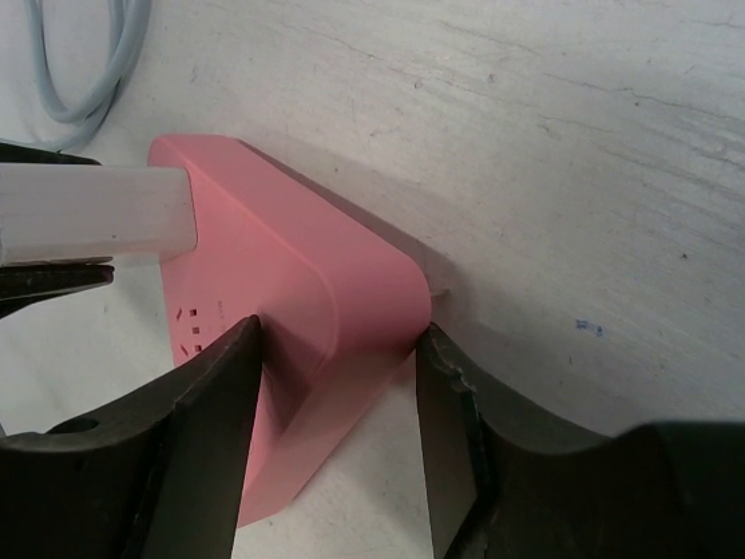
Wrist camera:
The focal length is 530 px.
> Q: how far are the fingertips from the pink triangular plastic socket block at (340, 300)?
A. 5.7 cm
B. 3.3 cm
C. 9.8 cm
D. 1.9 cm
B.
